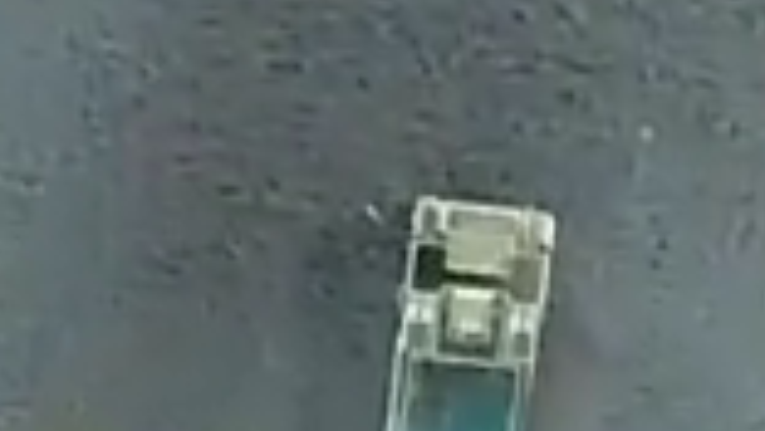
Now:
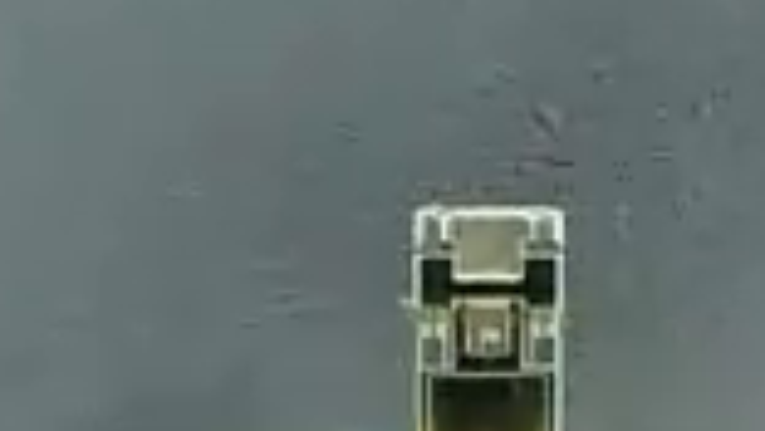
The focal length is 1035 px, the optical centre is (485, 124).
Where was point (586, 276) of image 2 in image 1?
[597, 209]
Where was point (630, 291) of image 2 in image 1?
[644, 223]
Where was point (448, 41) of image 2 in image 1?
out of view
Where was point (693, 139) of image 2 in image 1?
[732, 55]
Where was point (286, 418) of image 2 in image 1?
[228, 321]
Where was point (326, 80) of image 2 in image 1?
out of view
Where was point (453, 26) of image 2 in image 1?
out of view
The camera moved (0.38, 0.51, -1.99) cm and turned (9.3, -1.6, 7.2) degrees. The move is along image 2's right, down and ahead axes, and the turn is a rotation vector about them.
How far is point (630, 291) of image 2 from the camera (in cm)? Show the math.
In image 1: (644, 223)
Lens distortion: small
Corrected for the turn = (644, 223) rotated by (-9.3, 1.6, -7.2) degrees = (701, 374)
Disparity in y = 374 − 291 = 83 px
Pixels from centre = 374 − 124 = 250 px
Depth = (focal length × move down − pixels from centre × move ahead) ÷ disparity = (1035 × 0.51 − 250 × (-1.99)) ÷ 83 = (527.85 − (-497.5)) ÷ 83 = 1025.35 ÷ 83 = 12.4 cm
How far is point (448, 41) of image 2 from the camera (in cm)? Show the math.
In image 1: out of view, so can't triangulate
Depth ≈ 13.5 cm
